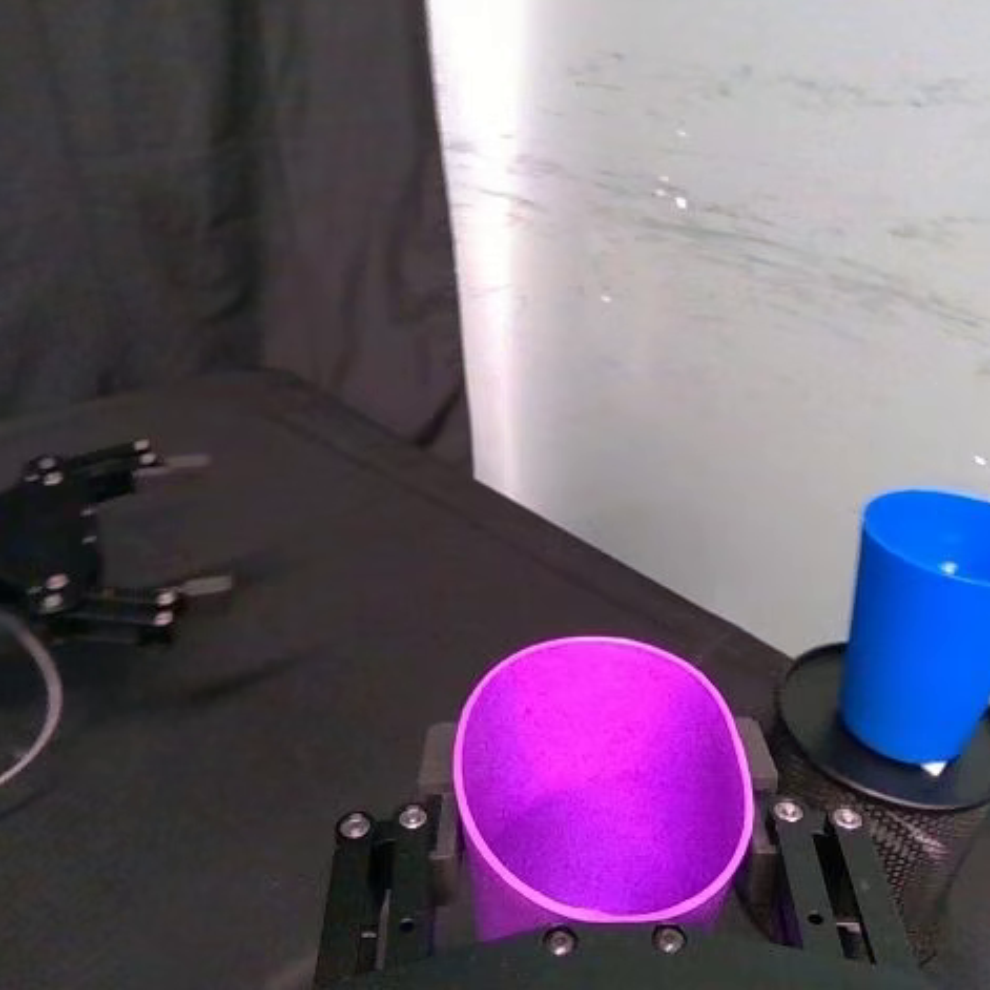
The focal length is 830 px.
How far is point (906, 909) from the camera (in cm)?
30.5
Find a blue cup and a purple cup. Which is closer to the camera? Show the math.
Blue cup: pixel (942, 669), depth: about 26.2 cm
Purple cup: pixel (602, 768), depth: about 17.3 cm
Compare the depths: 17.3 < 26.2
Answer: purple cup
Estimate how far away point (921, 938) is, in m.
0.318
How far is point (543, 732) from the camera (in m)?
0.170
